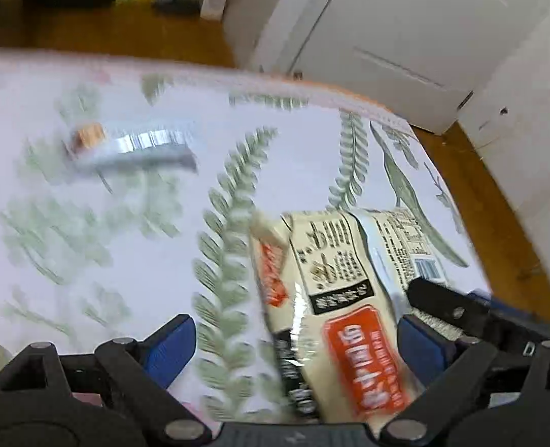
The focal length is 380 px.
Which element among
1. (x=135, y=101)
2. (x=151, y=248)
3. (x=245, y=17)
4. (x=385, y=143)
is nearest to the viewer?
(x=151, y=248)

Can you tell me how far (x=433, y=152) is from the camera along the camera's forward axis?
153.7cm

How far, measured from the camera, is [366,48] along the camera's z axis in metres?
1.20

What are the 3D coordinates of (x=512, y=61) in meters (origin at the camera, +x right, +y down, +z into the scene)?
(0.996, -0.700, 1.273)

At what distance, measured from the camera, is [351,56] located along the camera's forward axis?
1.22 metres

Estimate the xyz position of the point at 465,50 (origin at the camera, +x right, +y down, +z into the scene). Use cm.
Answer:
(74.1, -69.0, 125.0)

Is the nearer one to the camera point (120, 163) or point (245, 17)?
point (120, 163)

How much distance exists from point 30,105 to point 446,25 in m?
1.36

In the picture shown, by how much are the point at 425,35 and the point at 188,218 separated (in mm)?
1292

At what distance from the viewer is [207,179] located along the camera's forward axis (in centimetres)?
28.3

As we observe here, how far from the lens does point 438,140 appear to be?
161.7 centimetres

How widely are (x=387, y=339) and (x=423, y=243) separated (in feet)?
0.32

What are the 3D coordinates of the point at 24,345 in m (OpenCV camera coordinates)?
(-0.136, 0.064, 0.164)

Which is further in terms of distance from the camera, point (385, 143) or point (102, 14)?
point (102, 14)

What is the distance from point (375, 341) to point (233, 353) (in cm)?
8.3

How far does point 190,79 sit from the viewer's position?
0.36 m

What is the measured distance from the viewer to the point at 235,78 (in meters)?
0.40

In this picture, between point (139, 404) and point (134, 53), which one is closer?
point (139, 404)

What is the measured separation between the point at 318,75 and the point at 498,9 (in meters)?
0.77

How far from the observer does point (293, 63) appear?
1208 millimetres

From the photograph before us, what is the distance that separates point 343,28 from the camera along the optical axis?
1120mm

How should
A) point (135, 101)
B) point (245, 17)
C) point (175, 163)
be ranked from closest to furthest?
point (175, 163) < point (135, 101) < point (245, 17)

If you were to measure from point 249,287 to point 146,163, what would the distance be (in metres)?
0.11
